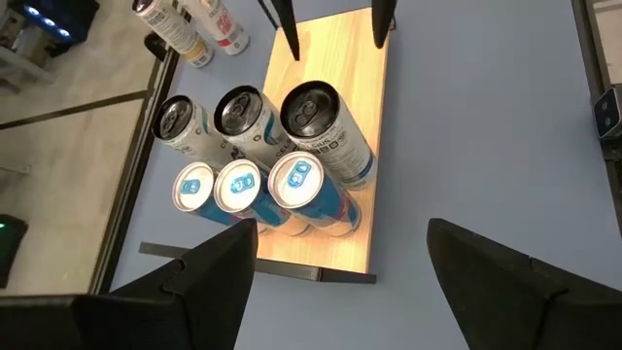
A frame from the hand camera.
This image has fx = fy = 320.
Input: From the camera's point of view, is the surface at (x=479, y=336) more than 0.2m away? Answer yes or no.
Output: no
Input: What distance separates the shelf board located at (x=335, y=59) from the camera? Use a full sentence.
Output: The range from the camera to the shelf board located at (x=335, y=59) is 0.46m.
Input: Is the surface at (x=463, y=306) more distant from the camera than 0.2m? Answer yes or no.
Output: no
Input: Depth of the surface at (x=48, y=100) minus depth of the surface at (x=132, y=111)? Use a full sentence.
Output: The range offset of the surface at (x=48, y=100) beyond the surface at (x=132, y=111) is 0.57m.
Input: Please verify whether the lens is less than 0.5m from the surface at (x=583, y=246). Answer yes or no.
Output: yes
